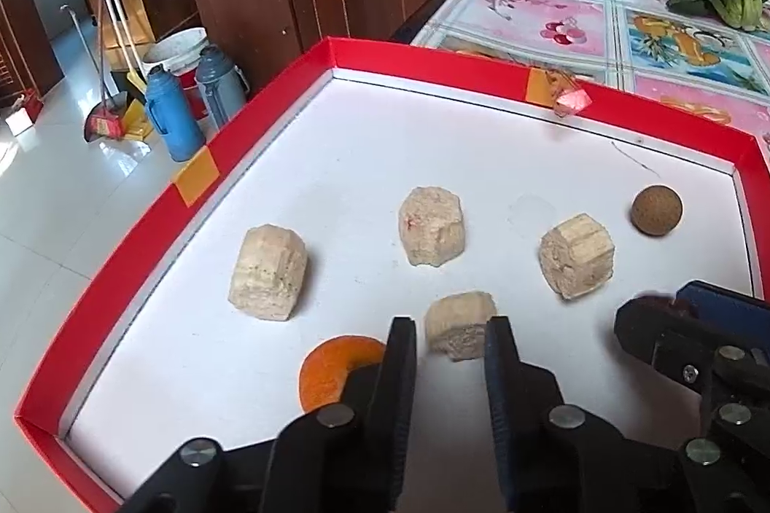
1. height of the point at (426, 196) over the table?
Its height is 0.8 in.
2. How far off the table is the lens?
The camera is at 5.5 in.
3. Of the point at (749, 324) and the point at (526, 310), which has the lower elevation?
The point at (526, 310) is lower.
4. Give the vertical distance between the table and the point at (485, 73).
It's 0.8 in up.
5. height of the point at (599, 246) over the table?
Its height is 1.0 in.
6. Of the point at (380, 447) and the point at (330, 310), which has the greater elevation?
It's the point at (380, 447).
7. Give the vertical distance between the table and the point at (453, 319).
Its height is 0.9 in.
